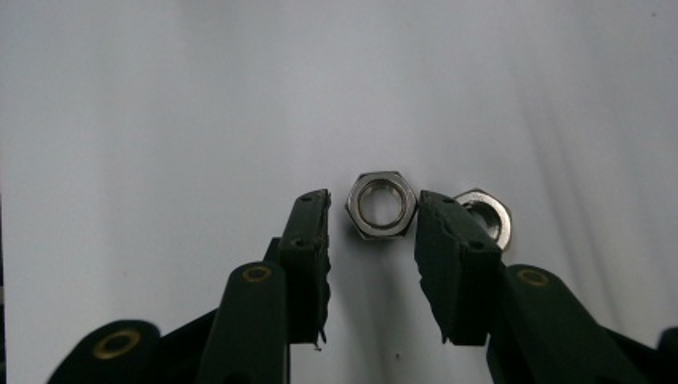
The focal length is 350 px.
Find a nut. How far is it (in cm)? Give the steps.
Location: (373, 181)
Edge pixels: (379, 172), (383, 237)
Size in pixels = √((383 - 379)² + (237 - 172)²) = 65 px
True size ≈ 1.9 cm
Distance from the camera = focal length × true size / size in pixels = 350 × 1.9 / 65 = 10.2 cm
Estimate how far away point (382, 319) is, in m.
0.116
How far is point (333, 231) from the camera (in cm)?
12.3
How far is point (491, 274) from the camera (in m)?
0.068
